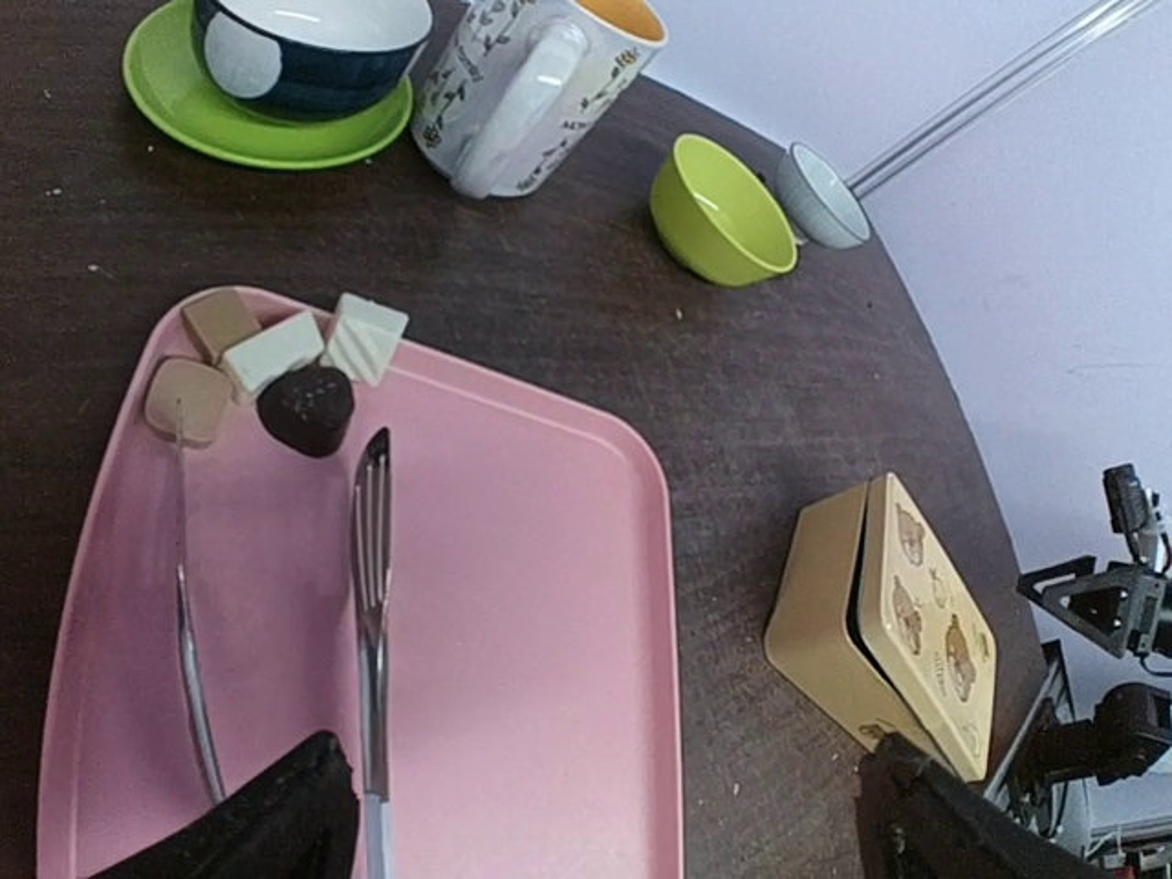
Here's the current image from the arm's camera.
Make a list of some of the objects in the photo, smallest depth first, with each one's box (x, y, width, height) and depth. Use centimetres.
- silver knife: [174, 403, 51, 401], 14.6 cm
- beige candy: [143, 359, 90, 88], 16.7 cm
- beige candy: [181, 288, 81, 76], 17.5 cm
- silver fork: [352, 429, 40, 450], 17.9 cm
- dark blue bowl: [192, 0, 240, 121], 18.2 cm
- white chocolate: [222, 311, 102, 92], 18.7 cm
- dark brown chocolate: [256, 364, 99, 94], 18.8 cm
- green plate: [123, 0, 289, 170], 19.3 cm
- white chocolate: [322, 293, 86, 93], 20.1 cm
- white floral mug: [412, 0, 255, 198], 20.6 cm
- pink tray: [38, 308, 645, 571], 21.1 cm
- beige box: [765, 474, 231, 306], 25.7 cm
- yellow-green bowl: [650, 134, 147, 154], 41.8 cm
- light blue bowl: [773, 143, 99, 106], 46.6 cm

